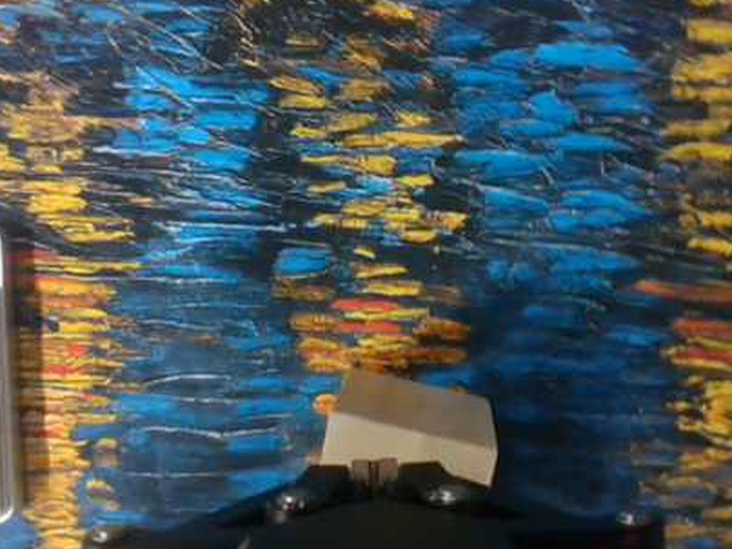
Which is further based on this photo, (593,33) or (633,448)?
(633,448)

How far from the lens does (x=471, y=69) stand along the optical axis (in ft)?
1.033

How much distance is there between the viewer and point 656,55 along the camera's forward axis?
30.7 centimetres

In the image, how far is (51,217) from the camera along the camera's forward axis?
340 mm

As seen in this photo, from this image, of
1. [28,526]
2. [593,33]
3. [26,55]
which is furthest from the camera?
[28,526]

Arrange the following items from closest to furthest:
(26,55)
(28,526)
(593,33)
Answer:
(593,33)
(26,55)
(28,526)

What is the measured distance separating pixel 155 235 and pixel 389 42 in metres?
0.122

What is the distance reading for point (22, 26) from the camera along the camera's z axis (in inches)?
12.94

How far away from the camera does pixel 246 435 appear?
345mm

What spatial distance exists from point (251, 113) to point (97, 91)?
0.204ft

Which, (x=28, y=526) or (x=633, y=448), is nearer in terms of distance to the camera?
(x=633, y=448)

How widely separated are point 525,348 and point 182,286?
0.142 m

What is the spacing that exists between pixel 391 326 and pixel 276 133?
0.295ft

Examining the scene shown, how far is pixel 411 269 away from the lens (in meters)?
0.329

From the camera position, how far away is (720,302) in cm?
31.9

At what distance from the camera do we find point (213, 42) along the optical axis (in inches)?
12.69

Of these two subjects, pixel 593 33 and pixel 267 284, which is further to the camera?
pixel 267 284

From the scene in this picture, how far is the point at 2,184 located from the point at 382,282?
6.31 inches

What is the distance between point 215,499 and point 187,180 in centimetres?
13.3

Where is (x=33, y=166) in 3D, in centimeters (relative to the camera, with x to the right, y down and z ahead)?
(-13.5, -4.4, 33.7)

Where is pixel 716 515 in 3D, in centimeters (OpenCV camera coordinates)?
(14.2, 9.7, 33.3)

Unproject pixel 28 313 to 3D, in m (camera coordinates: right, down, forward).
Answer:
(-0.140, 0.016, 0.346)

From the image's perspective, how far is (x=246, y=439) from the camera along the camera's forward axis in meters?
0.346
